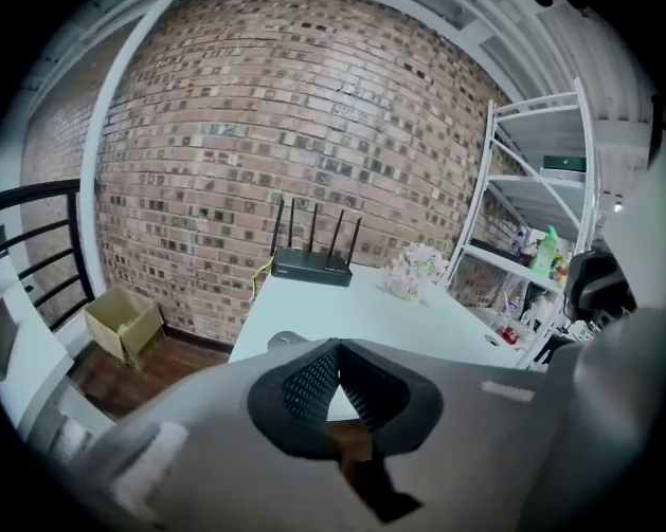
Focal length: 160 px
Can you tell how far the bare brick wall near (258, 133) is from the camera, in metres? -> The depth is 0.487 metres.
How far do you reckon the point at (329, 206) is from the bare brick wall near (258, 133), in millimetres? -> It comes to 422 millimetres.
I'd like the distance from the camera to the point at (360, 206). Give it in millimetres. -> Maybe 660 millimetres.
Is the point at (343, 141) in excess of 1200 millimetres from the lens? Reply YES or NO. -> NO.
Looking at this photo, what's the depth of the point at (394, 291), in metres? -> It's about 0.543 metres away.
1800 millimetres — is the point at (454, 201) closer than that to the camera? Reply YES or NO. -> YES.
